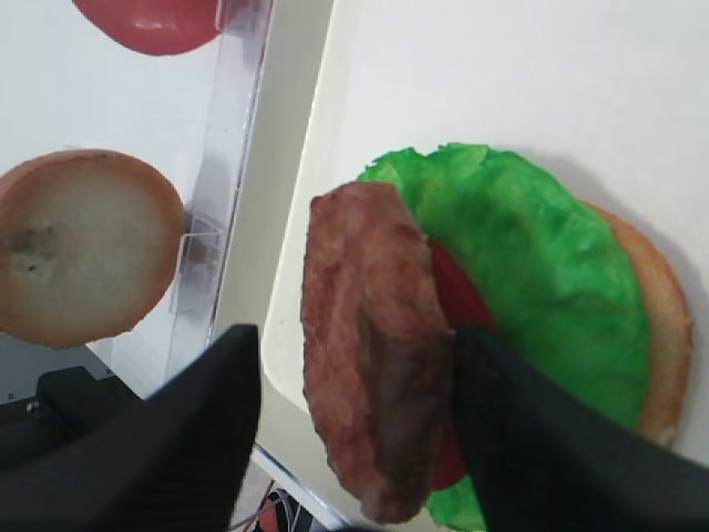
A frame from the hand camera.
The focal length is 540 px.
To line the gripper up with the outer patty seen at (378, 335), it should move 0.5 centimeters to the right and 1.0 centimeters up.
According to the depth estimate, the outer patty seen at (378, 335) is 11.3 centimeters from the camera.
